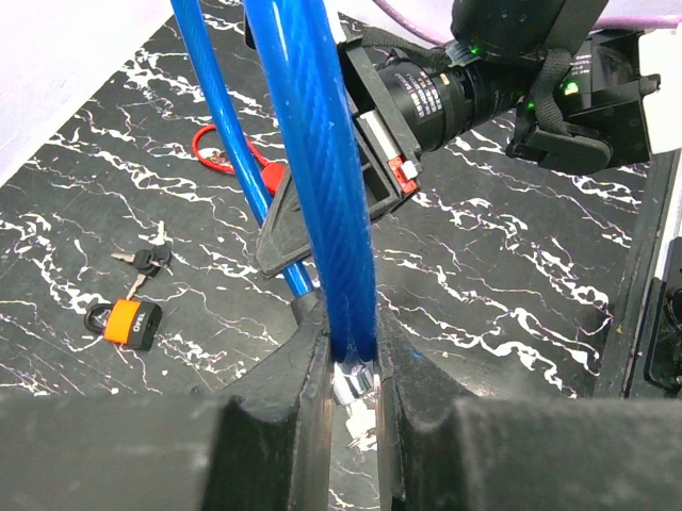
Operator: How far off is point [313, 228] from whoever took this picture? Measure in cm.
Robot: 9.1
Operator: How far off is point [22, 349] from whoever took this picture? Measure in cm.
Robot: 47.1
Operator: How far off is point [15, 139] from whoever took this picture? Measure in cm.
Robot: 54.6
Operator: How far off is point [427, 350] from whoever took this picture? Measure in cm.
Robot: 49.1
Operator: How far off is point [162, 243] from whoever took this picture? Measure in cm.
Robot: 52.5
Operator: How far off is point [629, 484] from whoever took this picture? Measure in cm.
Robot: 2.9
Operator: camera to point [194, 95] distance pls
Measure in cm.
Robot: 61.7
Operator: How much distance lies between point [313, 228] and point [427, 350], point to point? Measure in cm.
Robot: 42.6
